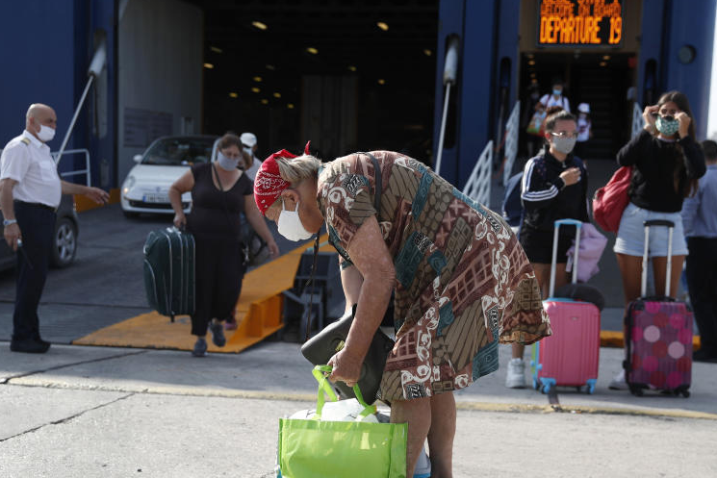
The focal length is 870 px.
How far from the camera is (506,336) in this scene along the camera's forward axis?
3.71 m

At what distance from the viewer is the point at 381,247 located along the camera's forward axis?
293 cm

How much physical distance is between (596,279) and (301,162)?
8.22 m

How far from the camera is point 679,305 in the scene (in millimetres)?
5519

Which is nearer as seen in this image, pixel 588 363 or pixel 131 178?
pixel 588 363

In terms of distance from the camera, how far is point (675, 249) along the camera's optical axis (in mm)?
5666

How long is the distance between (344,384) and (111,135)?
15428 millimetres

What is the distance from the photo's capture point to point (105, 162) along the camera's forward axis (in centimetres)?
1758

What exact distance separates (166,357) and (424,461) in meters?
3.87

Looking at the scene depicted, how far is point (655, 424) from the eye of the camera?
16.2 ft

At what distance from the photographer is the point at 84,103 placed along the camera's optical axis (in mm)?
17242

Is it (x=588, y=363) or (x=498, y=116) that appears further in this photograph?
(x=498, y=116)

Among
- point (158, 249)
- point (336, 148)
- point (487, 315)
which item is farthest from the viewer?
point (336, 148)

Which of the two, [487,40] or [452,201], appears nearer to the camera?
[452,201]

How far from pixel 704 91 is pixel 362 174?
1455 cm

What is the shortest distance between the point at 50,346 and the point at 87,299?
2.43 metres

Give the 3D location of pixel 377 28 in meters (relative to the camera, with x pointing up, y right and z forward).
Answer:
(6.42, 0.59, 26.56)

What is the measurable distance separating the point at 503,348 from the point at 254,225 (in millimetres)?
2429

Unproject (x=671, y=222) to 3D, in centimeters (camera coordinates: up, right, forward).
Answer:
(11, 203, 562)

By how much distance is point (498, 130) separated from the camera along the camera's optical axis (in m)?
16.8

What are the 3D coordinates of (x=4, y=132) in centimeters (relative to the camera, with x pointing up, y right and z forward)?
(209, -692, 1707)

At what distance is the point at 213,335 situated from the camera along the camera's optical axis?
7.00 meters

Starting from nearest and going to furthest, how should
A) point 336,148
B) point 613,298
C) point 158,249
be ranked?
point 158,249 < point 613,298 < point 336,148
